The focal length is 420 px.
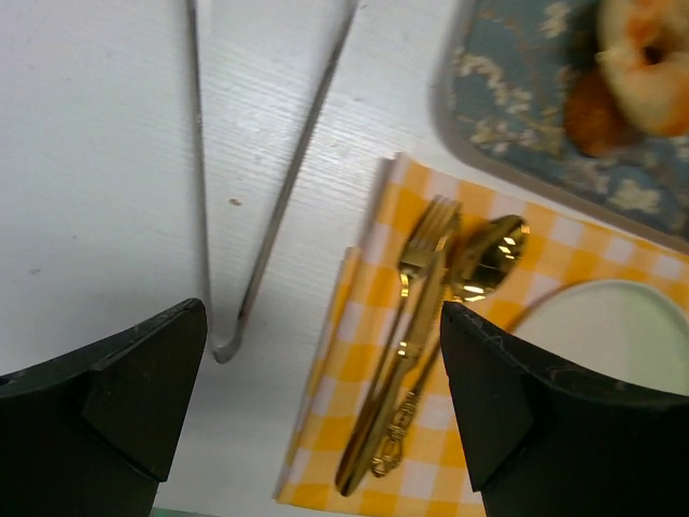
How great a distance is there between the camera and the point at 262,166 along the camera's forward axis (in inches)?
10.30

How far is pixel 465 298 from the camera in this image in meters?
0.293

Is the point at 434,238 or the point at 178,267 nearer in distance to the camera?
the point at 178,267

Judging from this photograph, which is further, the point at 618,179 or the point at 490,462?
the point at 618,179

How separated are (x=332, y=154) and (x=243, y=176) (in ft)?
0.189

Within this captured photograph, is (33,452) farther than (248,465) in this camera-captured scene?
No

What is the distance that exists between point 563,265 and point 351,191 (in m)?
0.168

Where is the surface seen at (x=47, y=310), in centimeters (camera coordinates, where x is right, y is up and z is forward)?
(-16.9, -2.8, 24.5)

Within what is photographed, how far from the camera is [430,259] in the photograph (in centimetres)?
28.7

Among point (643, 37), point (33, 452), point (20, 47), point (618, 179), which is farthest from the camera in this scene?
point (618, 179)

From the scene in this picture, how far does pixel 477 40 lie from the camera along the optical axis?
0.279 meters

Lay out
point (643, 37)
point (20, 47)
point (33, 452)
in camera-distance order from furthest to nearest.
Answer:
1. point (643, 37)
2. point (20, 47)
3. point (33, 452)

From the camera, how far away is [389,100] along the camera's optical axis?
0.275m

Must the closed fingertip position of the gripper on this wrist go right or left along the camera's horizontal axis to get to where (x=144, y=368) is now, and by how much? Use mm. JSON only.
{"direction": "left", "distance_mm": 42}

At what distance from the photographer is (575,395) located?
66mm

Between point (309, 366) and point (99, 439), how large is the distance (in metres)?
0.205

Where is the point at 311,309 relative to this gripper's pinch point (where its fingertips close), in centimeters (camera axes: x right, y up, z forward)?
(-1.1, -1.4, 13.1)

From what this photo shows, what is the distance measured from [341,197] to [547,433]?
21.9 cm

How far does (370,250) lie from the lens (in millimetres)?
267

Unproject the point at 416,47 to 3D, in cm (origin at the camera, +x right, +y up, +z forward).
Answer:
(5.2, 14.0, 27.4)

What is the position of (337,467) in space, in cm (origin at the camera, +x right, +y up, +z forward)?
(0.1, -14.3, 29.3)

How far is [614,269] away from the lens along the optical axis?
320 mm

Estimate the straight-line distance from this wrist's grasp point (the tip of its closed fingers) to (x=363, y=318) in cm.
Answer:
13.0

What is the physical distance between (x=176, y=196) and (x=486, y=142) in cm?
20.7

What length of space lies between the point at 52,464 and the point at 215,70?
231mm

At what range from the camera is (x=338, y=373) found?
10.88 inches

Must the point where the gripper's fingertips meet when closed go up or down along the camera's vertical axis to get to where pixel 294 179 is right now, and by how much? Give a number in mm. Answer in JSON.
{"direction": "up", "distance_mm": 69}
